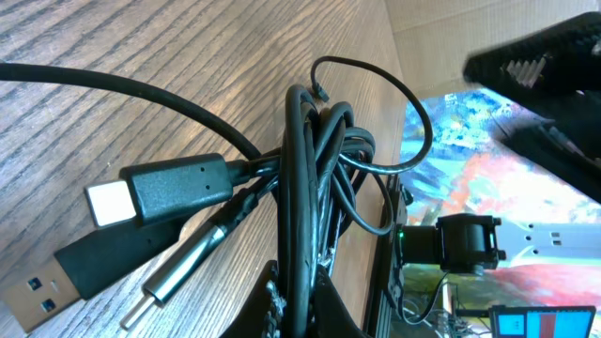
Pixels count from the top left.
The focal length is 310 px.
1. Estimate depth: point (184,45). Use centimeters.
Roughly 19.2 cm.
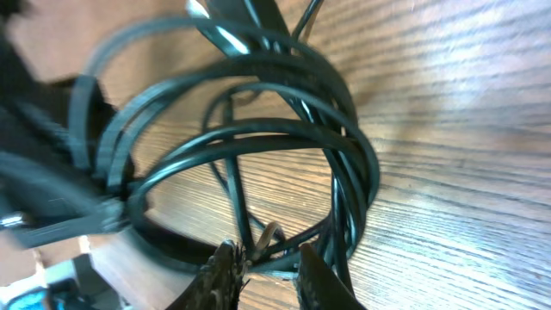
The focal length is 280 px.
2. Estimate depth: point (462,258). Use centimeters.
Roughly 16.4 cm.
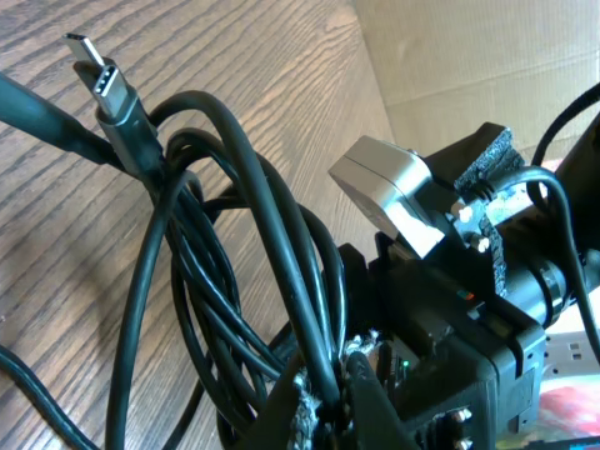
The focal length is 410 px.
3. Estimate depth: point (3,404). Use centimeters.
Roughly 14.9 cm.
